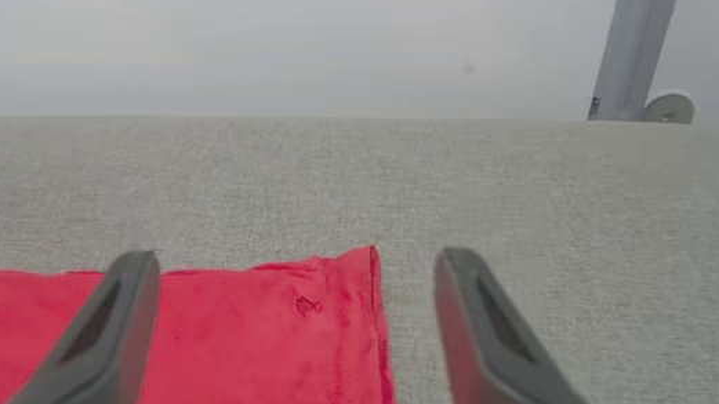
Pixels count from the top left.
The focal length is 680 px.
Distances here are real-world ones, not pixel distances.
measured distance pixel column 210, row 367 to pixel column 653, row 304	18.4 cm.
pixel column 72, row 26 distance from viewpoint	55.6 cm.
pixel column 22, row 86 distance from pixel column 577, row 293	51.3 cm.
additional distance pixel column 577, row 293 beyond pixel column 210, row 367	4.3 cm.
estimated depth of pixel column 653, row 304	30.3 cm.
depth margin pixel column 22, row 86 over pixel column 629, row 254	26.7 cm.
